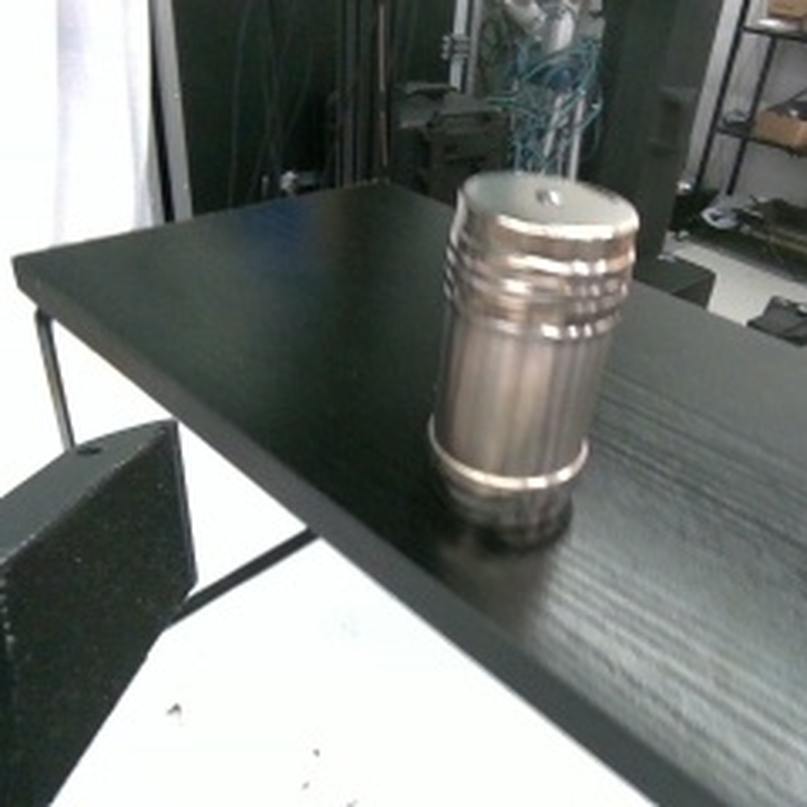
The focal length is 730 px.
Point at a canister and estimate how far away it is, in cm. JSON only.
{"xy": [532, 351], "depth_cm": 15.8}
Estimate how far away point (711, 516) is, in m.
0.199
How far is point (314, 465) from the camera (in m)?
0.199
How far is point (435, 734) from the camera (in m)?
0.370
